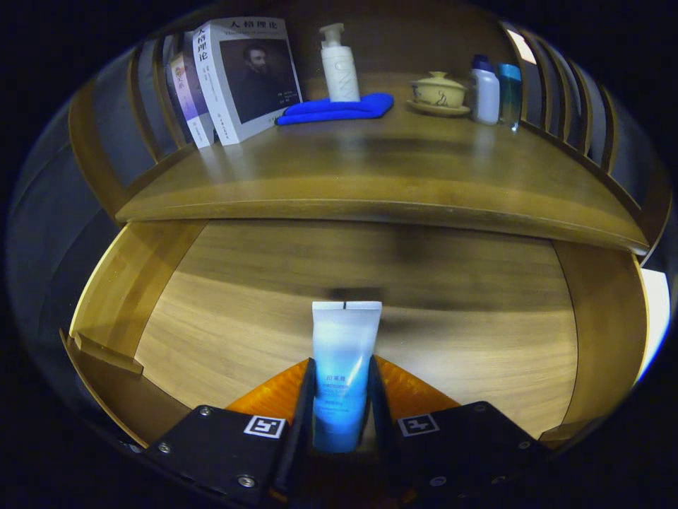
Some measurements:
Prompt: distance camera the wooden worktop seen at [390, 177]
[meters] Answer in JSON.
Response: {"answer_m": 0.111}

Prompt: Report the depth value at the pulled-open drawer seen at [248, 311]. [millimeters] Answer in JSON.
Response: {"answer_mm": 202}

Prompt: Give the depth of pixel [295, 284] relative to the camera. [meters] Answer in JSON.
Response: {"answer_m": 0.218}

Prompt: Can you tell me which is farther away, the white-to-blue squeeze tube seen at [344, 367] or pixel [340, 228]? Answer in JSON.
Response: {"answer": "pixel [340, 228]"}

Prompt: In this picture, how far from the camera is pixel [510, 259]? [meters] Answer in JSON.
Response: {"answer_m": 0.202}

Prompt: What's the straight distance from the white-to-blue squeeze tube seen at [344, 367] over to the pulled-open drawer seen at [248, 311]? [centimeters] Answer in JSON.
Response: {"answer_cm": 12.3}

